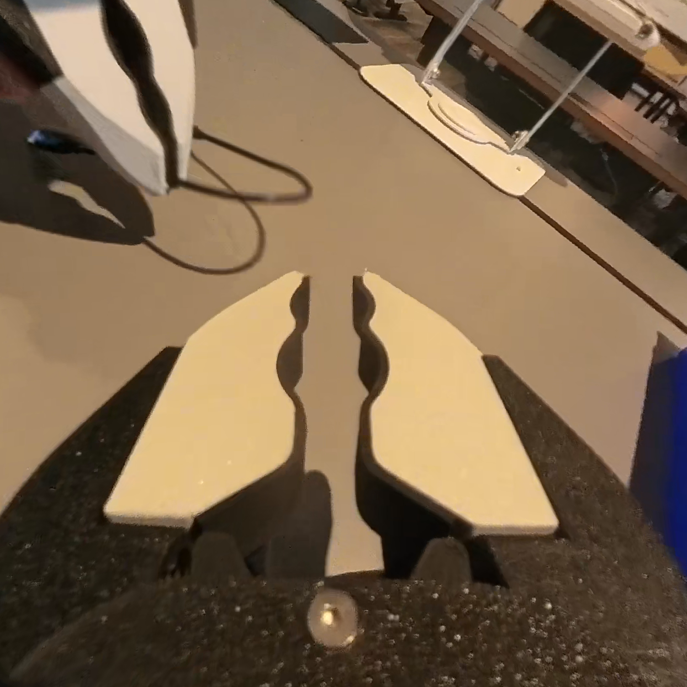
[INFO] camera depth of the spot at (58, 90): 138 mm
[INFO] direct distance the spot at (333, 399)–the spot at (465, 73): 1869 mm
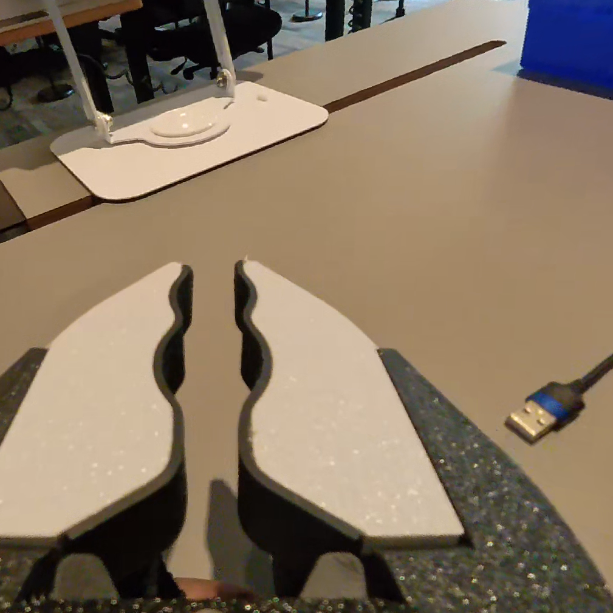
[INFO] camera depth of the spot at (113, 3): 1367 mm
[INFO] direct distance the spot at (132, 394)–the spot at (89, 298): 213 mm
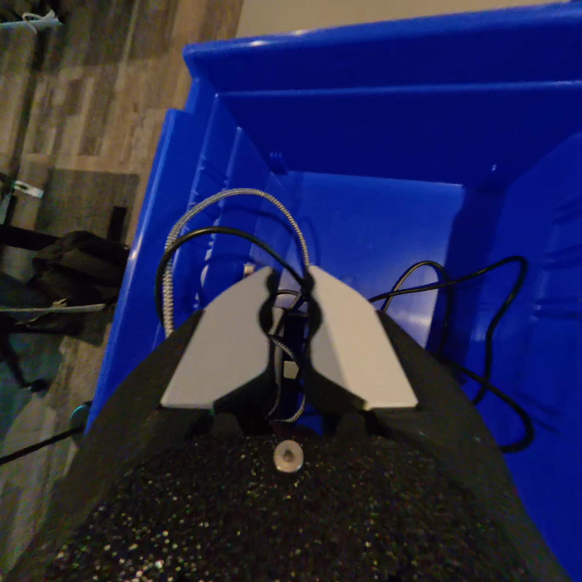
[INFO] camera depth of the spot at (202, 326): 88 mm
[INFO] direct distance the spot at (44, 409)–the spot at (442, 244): 2132 mm
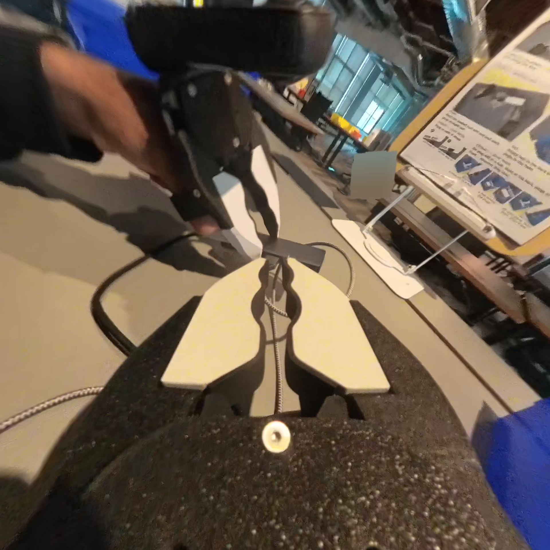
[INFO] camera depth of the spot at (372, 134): 4024 mm
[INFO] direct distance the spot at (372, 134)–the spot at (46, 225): 4905 mm
